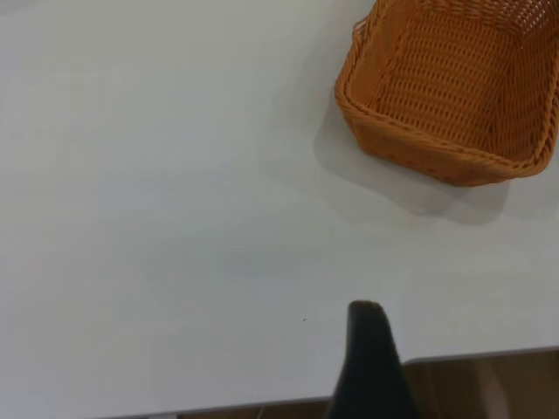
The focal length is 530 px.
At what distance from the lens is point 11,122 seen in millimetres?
556

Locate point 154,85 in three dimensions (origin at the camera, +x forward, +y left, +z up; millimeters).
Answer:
(590, 144, 144)

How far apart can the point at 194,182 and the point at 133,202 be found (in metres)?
0.06

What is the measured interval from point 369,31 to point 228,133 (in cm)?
17.4

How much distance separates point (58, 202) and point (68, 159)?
0.161 feet

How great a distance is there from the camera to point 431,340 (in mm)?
476

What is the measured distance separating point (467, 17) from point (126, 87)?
407 mm

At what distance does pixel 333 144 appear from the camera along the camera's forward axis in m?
0.57

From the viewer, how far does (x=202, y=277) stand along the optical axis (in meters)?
0.49

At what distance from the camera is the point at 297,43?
0.63 m

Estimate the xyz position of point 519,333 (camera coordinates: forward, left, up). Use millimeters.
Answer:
(484, -209, -106)

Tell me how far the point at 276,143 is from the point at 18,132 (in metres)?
0.26

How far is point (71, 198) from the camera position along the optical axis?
1.704ft

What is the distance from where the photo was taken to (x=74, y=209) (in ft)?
1.69

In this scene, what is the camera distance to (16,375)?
1.450 feet

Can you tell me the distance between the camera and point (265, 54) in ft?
2.04

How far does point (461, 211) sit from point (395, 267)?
96 mm

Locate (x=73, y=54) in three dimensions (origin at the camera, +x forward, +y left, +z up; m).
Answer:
(0.604, 0.236, 0.181)
